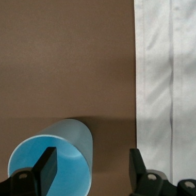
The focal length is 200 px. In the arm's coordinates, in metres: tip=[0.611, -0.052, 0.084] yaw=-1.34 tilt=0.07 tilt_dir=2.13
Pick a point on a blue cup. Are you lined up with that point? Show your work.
Blue cup: at (70, 174)
Where the gripper would land: (101, 129)
Offset right in the picture ≈ -0.035 m
Offset up in the picture ≈ -0.043 m
Picture right, in the arm's axes = (cos(yaw), sin(yaw)) = (cos(-1.34), sin(-1.34)) = (0.229, -0.973)
Picture up, in the arm's axes = (-sin(yaw), cos(yaw)) = (0.973, 0.229)
Move = offset right × picture right + offset up × picture up = -0.035 × (0.229, -0.973) + (-0.043) × (0.973, 0.229) = (-0.050, 0.024) m
Goal = tip + move = (0.611, -0.052) + (-0.050, 0.024) = (0.561, -0.028) m
Length of the move = √((-0.050)² + 0.024²) = 0.055 m
Lined up (within 0.02 m)? 0.055 ≥ 0.02, so no
